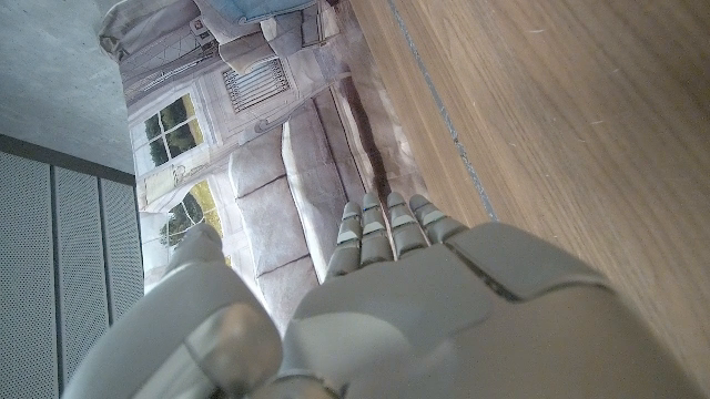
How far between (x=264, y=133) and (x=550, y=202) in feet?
2.083

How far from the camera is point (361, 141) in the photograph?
62.6cm

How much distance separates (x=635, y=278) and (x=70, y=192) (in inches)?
75.92

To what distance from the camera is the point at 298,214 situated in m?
0.585

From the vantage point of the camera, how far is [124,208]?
4.844 feet

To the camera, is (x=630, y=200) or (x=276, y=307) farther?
(x=276, y=307)

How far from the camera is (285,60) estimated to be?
29.93 inches

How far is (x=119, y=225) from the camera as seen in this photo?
1421mm

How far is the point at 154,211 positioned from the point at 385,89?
74.3 cm

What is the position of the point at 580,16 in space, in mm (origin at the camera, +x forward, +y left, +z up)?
(136, -127, 96)

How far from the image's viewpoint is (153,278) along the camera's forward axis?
693 mm

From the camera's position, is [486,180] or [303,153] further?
[303,153]

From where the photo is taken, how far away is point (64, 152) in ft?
4.105

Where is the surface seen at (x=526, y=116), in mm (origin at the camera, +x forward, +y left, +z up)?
(201, -144, 67)

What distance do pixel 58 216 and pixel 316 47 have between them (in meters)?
1.433

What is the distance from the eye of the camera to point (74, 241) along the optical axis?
1.207 m

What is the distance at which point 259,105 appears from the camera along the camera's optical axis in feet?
2.491

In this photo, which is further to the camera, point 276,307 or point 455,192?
point 276,307

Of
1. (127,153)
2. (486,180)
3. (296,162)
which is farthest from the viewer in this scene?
(127,153)

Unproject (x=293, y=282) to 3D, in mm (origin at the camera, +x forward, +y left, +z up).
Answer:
(558, 127, -158)

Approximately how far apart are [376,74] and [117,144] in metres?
1.451

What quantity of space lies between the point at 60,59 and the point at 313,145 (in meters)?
1.054

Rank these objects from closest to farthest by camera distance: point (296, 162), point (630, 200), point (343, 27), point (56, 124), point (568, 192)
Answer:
point (630, 200)
point (568, 192)
point (296, 162)
point (343, 27)
point (56, 124)
